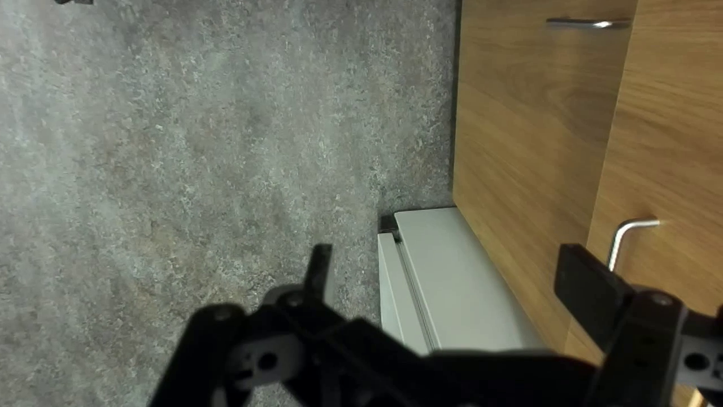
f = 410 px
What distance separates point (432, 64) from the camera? 0.994 meters.
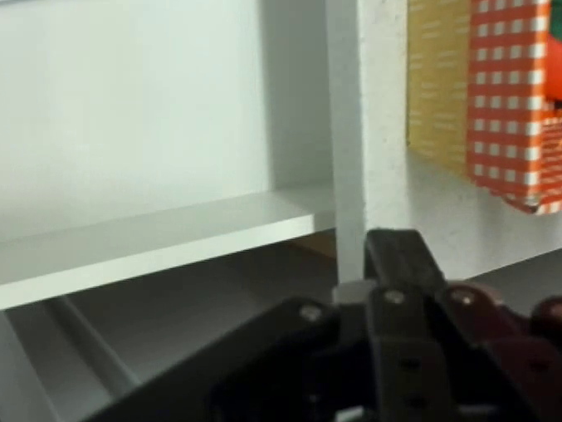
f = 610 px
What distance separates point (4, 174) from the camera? 0.383 meters.
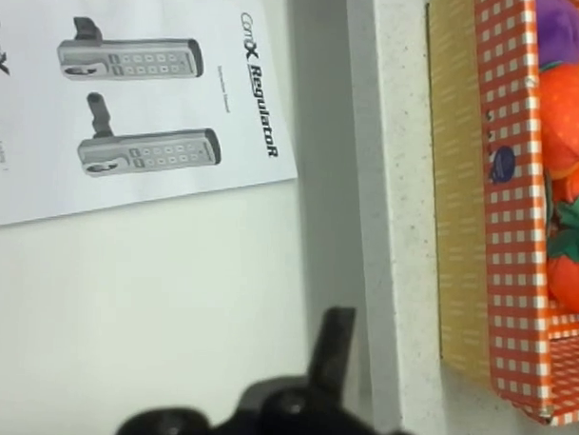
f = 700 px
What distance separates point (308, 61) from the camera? 0.549 meters.
